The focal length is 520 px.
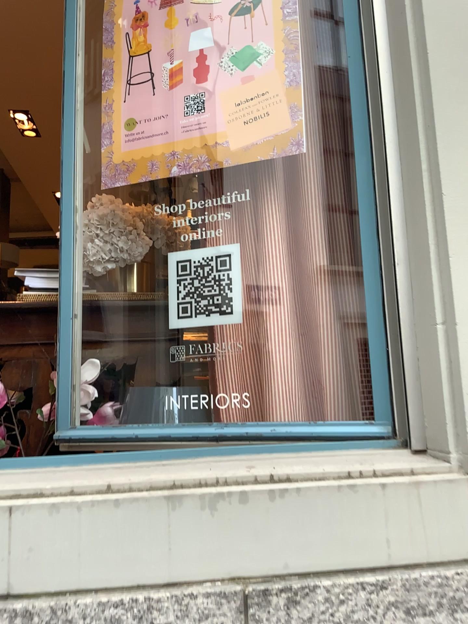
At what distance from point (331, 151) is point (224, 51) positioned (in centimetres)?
42

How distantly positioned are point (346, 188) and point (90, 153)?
81 centimetres

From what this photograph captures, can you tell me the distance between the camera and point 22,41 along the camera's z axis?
3428mm

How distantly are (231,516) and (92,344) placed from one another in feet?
3.19

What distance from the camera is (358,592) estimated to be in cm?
84

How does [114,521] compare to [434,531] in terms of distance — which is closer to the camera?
[114,521]

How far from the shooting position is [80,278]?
166 centimetres

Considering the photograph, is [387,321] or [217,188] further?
[217,188]

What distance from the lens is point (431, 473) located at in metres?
0.92

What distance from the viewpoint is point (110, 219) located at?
1672 mm

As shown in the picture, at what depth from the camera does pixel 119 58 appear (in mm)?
1551

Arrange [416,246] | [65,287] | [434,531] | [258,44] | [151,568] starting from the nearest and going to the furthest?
1. [151,568]
2. [434,531]
3. [416,246]
4. [258,44]
5. [65,287]

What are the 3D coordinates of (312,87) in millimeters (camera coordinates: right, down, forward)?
(235, -647, 1548)

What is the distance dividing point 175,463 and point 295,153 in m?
0.91

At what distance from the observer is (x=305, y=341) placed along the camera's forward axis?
1423 millimetres

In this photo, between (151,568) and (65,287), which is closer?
(151,568)

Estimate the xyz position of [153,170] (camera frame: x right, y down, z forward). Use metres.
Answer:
(-0.22, -0.38, 1.47)

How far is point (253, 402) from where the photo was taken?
4.63ft

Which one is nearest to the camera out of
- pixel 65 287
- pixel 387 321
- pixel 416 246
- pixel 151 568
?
pixel 151 568

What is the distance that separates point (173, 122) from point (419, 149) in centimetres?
71

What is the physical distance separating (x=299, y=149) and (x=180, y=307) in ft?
1.82

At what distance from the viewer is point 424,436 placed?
1035mm

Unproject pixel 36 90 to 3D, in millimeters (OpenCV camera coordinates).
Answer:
(-1472, -1611, 3902)
